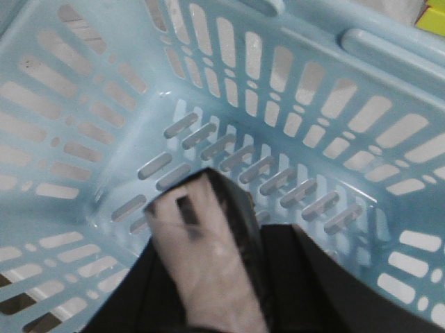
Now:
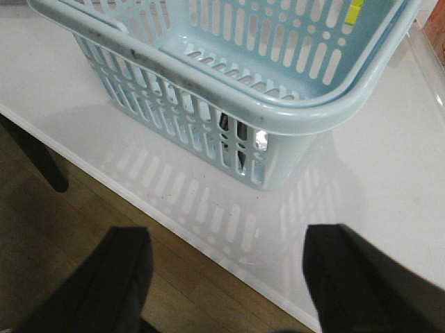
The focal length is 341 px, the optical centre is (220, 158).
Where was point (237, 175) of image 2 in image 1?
out of view
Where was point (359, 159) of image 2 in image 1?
hidden
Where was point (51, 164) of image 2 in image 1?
hidden
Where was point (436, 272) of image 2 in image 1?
out of view
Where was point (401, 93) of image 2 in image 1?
out of view
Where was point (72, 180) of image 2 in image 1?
hidden
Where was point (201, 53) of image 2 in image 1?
[198, 118]
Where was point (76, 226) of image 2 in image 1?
hidden
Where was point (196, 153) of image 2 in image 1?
hidden
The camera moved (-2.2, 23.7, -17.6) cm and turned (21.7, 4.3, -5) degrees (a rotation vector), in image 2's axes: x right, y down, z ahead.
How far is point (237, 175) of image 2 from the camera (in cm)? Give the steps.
In image 1: out of view, so can't triangulate
Depth by eye ≈ 38.4 cm
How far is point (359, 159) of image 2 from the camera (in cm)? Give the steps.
In image 1: hidden, so can't triangulate
Depth by eye ≈ 41.4 cm
